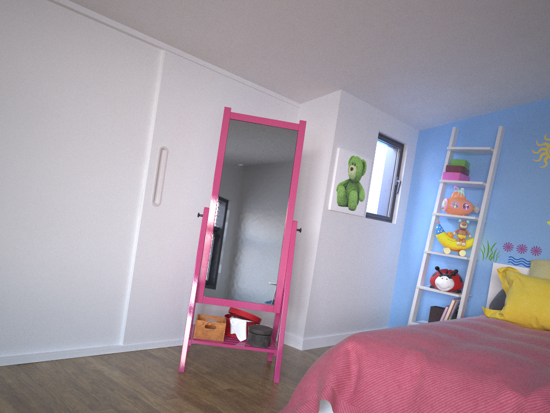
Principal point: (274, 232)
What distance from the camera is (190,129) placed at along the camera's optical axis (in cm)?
287

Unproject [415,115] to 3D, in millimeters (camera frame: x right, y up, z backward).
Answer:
(1134, 942, -3824)

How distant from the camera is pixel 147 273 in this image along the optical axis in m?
2.79

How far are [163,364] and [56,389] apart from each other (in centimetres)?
63

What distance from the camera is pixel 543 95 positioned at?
349cm

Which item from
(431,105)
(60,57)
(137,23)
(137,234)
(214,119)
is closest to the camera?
(60,57)

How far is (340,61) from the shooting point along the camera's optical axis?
2901mm

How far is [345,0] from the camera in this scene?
2.30m

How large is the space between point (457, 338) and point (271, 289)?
3.38 ft

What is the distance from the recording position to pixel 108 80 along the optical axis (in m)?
2.48

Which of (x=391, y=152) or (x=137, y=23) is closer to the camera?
(x=137, y=23)

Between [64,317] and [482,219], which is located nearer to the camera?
[64,317]

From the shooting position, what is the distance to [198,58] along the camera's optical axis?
284 centimetres

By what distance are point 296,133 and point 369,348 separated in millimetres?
1370

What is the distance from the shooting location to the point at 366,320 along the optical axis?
156 inches

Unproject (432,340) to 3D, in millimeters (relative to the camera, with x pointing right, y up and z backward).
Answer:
(688, -472, -2083)

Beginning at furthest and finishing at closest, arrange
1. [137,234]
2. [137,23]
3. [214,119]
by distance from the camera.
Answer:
[214,119]
[137,234]
[137,23]

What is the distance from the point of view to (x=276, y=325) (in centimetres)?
292

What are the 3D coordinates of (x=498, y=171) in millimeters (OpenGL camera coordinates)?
(1749, 481, -3727)

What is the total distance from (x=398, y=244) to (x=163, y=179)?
2.29 meters

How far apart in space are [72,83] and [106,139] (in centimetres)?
32

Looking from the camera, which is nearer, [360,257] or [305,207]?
[305,207]

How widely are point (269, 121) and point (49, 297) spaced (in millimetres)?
1532
